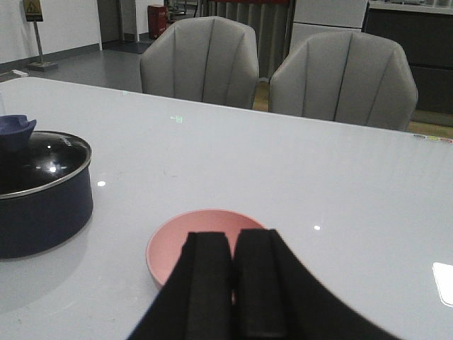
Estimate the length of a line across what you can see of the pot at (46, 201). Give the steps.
Real size ~ 15.9 cm
Edges: (46, 131), (46, 249)
Size in pixels = 249 - 131 = 118 px
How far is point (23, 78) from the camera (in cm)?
110.9
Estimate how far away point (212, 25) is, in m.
1.307
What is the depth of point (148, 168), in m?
0.624
